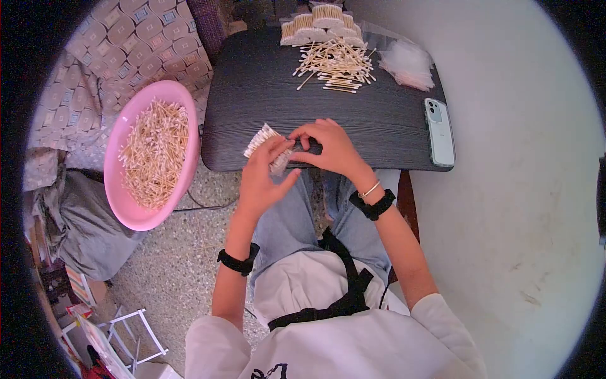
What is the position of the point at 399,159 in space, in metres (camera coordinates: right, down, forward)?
(0.167, -0.084, 0.361)

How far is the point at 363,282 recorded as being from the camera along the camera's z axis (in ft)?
1.248

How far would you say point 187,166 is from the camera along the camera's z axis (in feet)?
0.969

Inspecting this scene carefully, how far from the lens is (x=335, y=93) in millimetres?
352

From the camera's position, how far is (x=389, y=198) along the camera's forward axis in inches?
12.93

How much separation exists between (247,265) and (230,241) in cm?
5.6

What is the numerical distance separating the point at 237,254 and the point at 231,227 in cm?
4.9

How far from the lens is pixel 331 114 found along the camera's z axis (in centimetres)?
35.1

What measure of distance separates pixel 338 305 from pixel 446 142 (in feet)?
1.426

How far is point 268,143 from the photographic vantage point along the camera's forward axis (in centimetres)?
29.4

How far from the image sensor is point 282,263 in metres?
0.407

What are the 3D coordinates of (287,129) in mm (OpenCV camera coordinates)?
(-56, -132, 340)

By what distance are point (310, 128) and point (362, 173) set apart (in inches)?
4.61

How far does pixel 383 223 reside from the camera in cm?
32.7

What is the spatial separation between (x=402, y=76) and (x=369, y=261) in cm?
44.6

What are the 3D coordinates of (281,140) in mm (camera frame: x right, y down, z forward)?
(-61, -102, 315)

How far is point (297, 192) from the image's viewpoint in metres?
0.418
